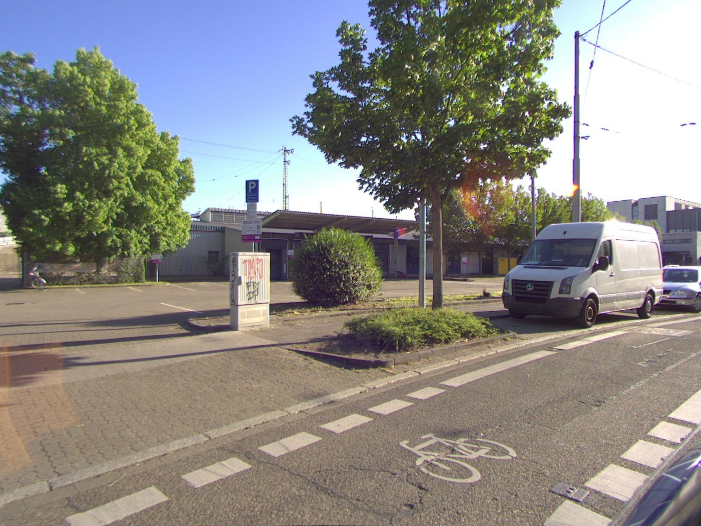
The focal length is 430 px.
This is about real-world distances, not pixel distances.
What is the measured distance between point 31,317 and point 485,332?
10.6 m

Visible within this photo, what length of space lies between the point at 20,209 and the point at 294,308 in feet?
75.4

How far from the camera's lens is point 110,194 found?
23.8 m

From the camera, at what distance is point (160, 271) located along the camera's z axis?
35595 millimetres

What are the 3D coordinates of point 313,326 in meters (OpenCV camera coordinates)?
(-0.78, 1.26, 8.97)

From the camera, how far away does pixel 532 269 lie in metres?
11.2

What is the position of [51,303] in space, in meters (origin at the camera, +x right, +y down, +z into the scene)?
(-10.46, 1.35, 14.66)

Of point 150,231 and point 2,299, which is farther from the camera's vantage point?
point 150,231

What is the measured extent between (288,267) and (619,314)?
31.2 feet

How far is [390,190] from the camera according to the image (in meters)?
8.28

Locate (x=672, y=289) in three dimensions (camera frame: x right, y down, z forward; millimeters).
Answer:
(10487, 820, 14844)

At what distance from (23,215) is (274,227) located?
1819cm

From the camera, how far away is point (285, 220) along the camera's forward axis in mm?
34698

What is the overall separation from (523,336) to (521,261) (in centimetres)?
369

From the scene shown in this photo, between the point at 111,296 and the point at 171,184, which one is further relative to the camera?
the point at 171,184

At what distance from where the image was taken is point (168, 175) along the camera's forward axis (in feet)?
92.3

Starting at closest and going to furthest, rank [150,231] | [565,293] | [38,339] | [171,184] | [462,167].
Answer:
[38,339]
[462,167]
[565,293]
[150,231]
[171,184]

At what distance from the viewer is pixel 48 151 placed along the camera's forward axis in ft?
97.7

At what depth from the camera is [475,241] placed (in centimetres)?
4377

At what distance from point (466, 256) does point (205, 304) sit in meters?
33.7

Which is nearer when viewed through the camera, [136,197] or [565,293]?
[565,293]

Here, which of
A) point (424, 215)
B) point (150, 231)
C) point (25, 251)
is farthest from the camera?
point (424, 215)

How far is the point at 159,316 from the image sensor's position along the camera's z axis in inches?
410
